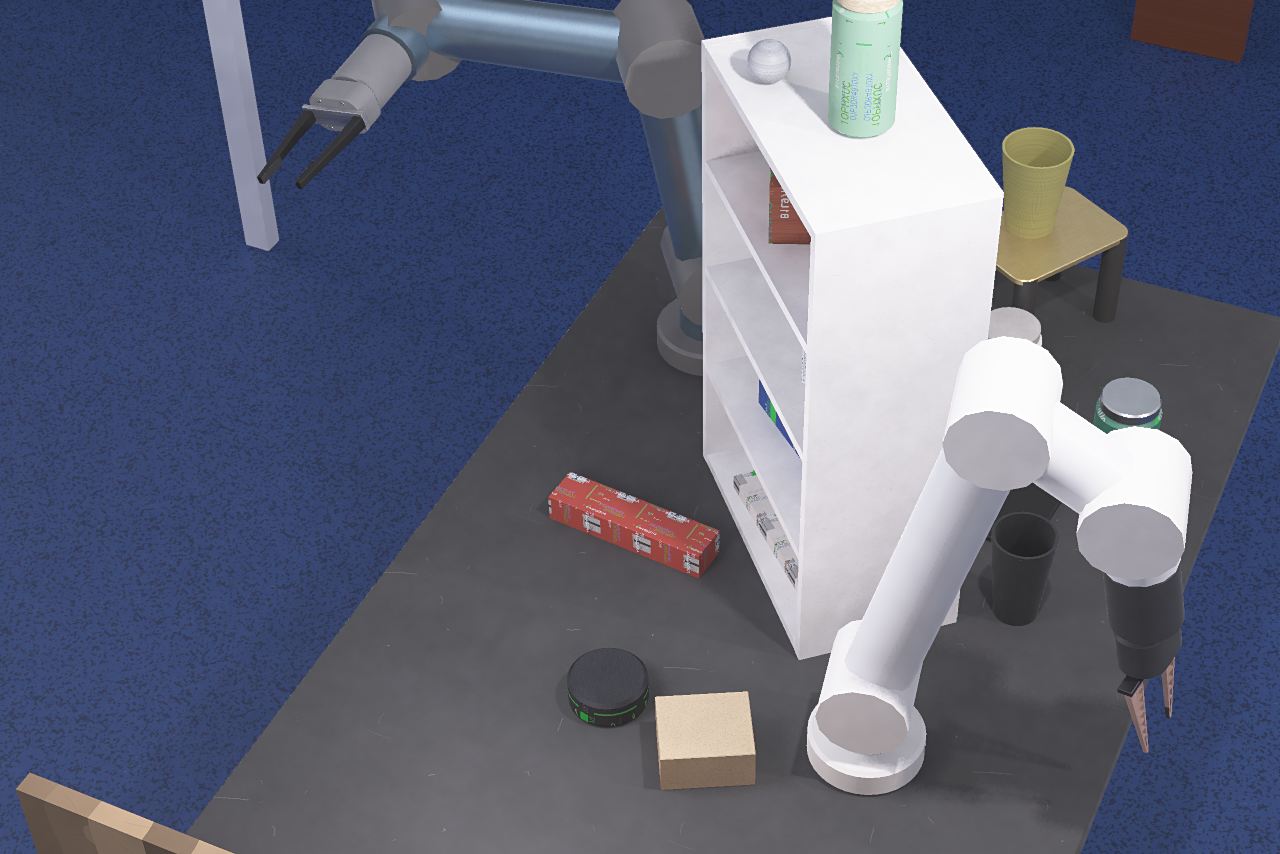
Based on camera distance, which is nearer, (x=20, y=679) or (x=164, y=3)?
(x=20, y=679)

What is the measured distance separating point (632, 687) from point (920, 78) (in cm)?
68.4

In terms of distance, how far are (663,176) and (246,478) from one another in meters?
1.438

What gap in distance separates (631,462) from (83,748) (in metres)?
1.178

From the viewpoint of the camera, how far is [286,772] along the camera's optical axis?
225.7 cm

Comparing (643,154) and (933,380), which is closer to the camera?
(933,380)

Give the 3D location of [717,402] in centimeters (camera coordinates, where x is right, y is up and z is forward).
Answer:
(8.9, 2.8, 252.7)

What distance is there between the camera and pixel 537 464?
8.491 feet

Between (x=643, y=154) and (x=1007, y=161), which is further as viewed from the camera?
(x=643, y=154)

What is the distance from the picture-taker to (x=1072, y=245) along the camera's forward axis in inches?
104.75

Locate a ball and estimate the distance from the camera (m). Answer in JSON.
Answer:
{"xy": [769, 61], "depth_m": 2.119}

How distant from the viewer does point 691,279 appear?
8.519ft

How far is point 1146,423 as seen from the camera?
2472 millimetres

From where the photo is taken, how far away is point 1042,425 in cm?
186.2

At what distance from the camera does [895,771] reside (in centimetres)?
220.0

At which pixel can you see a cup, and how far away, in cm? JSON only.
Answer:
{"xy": [1021, 565], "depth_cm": 230.7}

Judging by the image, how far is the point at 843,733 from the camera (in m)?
2.175

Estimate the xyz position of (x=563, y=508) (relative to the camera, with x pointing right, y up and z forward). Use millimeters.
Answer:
(-87, -92, 2496)

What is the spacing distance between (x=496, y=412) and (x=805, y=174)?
6.098ft
